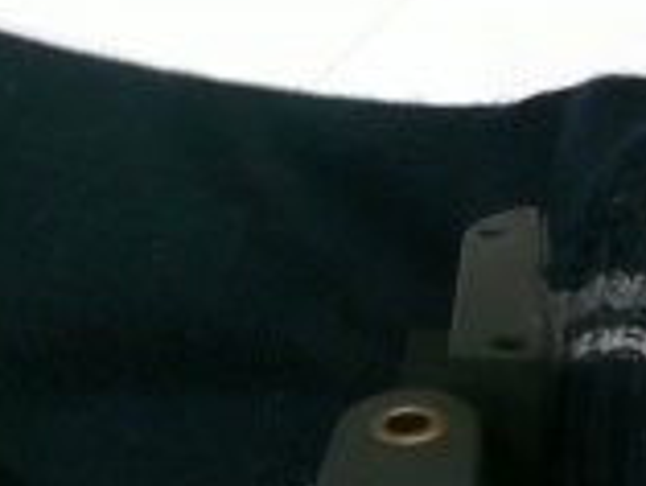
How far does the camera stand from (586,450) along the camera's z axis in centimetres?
8.0

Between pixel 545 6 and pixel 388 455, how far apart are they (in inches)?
7.39

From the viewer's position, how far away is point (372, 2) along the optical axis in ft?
0.789

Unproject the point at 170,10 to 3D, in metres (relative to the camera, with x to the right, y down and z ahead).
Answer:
(-0.037, -0.060, 0.246)

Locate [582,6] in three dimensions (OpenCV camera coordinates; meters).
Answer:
(0.068, -0.063, 0.229)

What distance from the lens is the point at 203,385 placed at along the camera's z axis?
0.150 meters

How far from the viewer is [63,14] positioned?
250 millimetres

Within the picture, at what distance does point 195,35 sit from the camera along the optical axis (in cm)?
23.8

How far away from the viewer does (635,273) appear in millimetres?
91

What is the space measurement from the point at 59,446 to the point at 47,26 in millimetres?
137

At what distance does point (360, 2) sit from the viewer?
24.1 centimetres

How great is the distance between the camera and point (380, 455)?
0.226 ft

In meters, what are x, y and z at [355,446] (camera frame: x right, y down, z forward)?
(0.003, 0.016, 0.070)

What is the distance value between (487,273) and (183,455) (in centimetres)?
6.3

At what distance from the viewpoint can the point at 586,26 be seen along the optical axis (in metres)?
0.223
